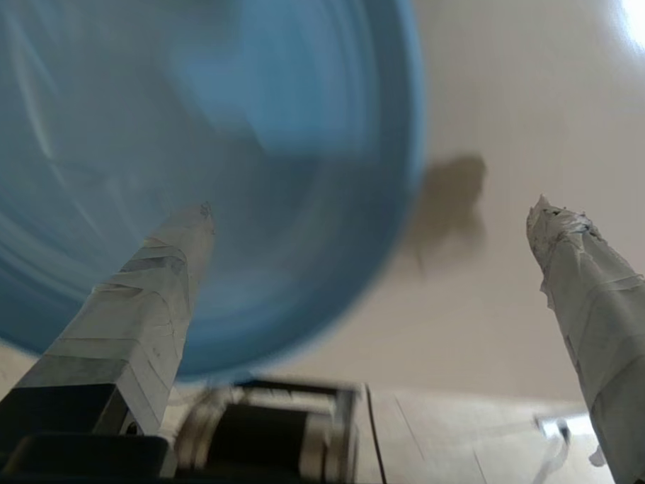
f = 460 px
I want to know how far point (289, 229) is from the camera. [metres] A rough figure will do. Format: JSON
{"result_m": 0.19}
Between point (624, 132) and point (152, 122), what's the distance (metres)? A rough figure will do. Format: JSON
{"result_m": 0.18}
Can you tell how much farther the camera is from point (424, 367) than from point (643, 202) (metres)? A rough figure will do. Format: JSON
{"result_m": 0.05}
ok so point (624, 132) and point (152, 122), which one is further away from the camera in this shot
Format: JSON
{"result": "point (152, 122)"}
Need depth of point (258, 149) from the camera. [metres] A rough figure will do. Format: JSON
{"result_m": 0.19}
Checking: how far is point (460, 336) from my camera right now (metres)? A rough figure will do. Format: JSON
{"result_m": 0.21}
